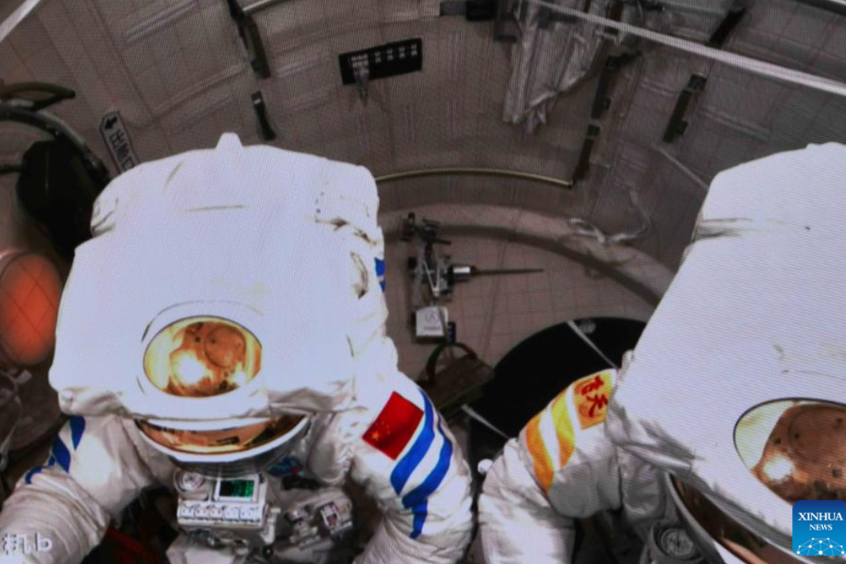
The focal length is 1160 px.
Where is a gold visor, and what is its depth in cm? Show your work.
Location: (220, 436)
Opposite edges: (144, 434), (295, 427)
Size in the image = sqrt((295 - 144)^2 + (434 - 427)^2) = 151 px
Physical size ≈ 25.0 cm
Depth = focal length * physical size / size in the image = 1160 * 25.0 / 151 = 192.1 cm
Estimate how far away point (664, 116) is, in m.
2.686
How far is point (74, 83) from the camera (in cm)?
229.5
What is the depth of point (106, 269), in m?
1.915
